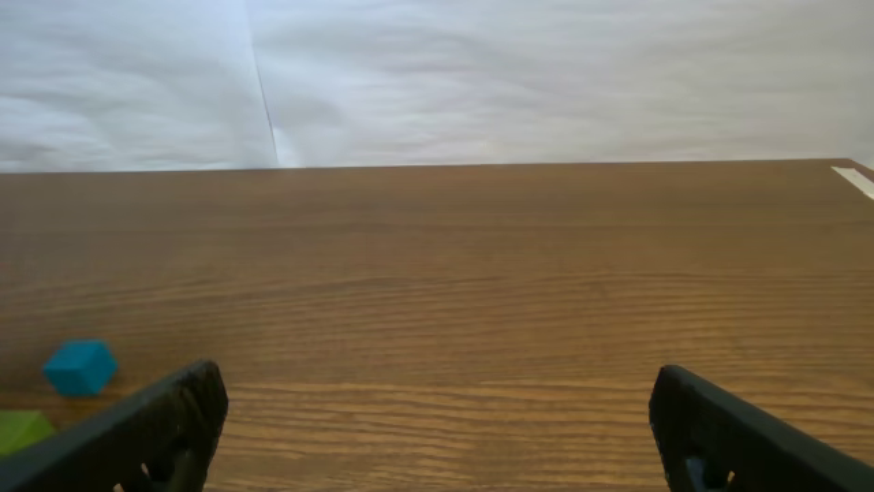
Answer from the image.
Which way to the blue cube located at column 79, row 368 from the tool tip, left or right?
I'm going with left.

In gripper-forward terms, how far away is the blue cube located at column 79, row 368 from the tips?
Roughly 14.8cm ahead of the tips.

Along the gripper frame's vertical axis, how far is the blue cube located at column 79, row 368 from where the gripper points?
Go 13.8cm down.

